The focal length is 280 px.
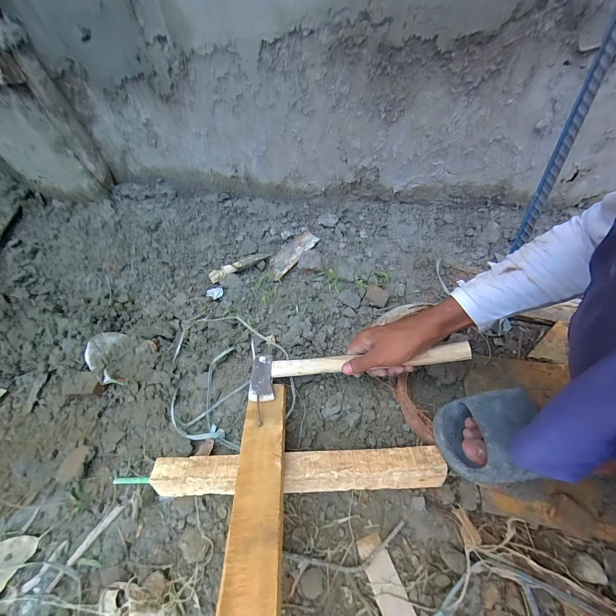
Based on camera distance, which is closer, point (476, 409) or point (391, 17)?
point (476, 409)

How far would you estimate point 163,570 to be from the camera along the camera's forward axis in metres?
0.351

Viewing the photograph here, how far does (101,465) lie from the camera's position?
451mm

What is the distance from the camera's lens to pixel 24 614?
1.115 feet

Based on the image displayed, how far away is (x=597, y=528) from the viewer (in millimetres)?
347

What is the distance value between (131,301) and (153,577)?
0.557 meters

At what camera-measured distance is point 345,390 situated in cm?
48.3

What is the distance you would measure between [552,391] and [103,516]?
71.3cm

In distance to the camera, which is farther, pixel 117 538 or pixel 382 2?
pixel 382 2

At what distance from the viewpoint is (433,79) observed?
0.552m

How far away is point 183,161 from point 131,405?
2.154 ft

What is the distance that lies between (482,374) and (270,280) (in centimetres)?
48.0

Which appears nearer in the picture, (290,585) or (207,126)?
(290,585)

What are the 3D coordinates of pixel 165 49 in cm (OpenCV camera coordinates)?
(-30.1, -54.6, 59.3)

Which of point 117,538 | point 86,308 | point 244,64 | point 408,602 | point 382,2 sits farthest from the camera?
point 86,308

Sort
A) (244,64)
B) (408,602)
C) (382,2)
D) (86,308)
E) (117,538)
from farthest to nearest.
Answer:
(86,308), (244,64), (382,2), (117,538), (408,602)

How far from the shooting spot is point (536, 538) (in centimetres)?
35.7

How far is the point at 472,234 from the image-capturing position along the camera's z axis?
70.8 centimetres

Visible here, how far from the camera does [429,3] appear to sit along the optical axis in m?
0.471

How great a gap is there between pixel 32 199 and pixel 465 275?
4.319 feet

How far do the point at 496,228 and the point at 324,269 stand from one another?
439 mm

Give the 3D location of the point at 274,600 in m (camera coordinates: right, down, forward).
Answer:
(-0.032, 0.273, 0.262)

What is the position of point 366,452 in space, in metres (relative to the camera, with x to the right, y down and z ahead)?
(0.081, 0.199, 0.387)
